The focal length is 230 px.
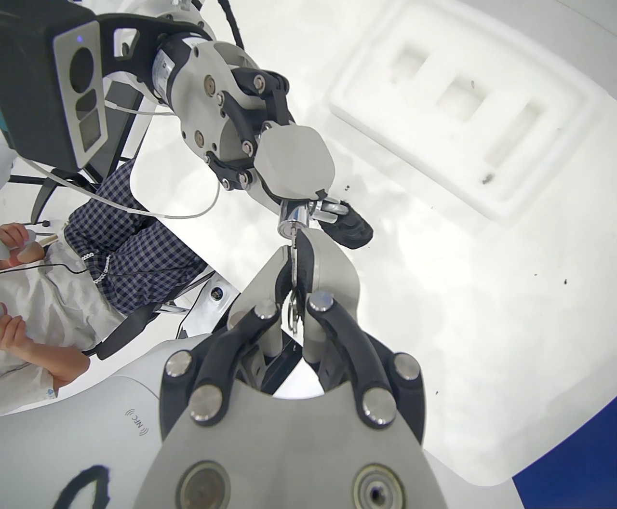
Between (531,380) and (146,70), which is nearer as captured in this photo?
(146,70)

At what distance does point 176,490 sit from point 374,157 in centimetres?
40.8

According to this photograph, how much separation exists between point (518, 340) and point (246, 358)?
45.2 cm

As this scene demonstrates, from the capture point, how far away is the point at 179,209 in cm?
51.2

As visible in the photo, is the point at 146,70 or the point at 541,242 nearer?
the point at 146,70

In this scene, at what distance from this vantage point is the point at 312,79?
15.19 inches

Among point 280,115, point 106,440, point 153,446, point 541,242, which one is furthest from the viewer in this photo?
point 541,242

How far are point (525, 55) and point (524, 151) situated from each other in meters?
0.128

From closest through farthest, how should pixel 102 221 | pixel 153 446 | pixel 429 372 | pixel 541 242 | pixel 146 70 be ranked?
pixel 146 70 < pixel 153 446 < pixel 541 242 < pixel 429 372 < pixel 102 221

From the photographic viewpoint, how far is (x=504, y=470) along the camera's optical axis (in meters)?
0.348

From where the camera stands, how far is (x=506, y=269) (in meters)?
0.327

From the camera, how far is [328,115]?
1.266 feet

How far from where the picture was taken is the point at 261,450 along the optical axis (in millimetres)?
51

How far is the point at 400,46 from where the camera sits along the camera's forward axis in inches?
12.31

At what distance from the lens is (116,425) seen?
0.262 meters

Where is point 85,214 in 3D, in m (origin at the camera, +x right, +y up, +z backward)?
(-0.630, 0.089, -0.643)

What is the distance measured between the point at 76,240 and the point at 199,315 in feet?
1.483

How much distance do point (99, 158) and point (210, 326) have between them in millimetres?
789

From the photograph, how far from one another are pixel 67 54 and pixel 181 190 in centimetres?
46.4

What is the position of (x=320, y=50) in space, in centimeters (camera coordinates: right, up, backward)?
(3.3, 32.9, -37.4)

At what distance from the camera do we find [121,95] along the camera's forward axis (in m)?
0.789

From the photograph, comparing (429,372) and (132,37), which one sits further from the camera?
(429,372)

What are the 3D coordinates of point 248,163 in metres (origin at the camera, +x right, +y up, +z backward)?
(-0.038, 0.058, -0.164)
